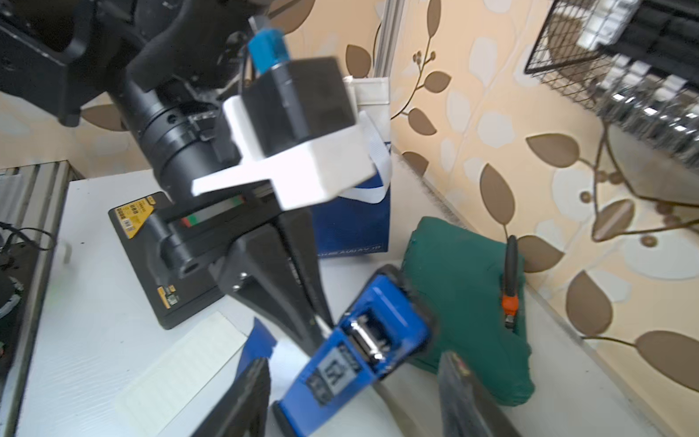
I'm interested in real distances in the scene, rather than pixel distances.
Question: What's the distance between the spot at (682,77) and the spot at (455,7)? Tell me briefly.
Answer: approx 17.3 inches

Question: Depth-wise, how much farther is the spot at (682,77) than the spot at (280,321)? Tell me briefly.
Answer: Roughly 1.8 inches farther from the camera.

Question: ok so the spot at (132,436) and the spot at (655,109), which one is further away from the camera in this shot
Tell me briefly.
Answer: It's the spot at (132,436).

Question: depth from camera for the spot at (21,126)
Tell me briefly.
Answer: 21.3 inches, roughly.

Question: I want to know how far the spot at (455,7) is from the camera. Tell me briefly.
Answer: Depth: 22.1 inches.

Question: what is distance of the spot at (473,184) to the camera
Tell me briefly.
Answer: About 24.5 inches.

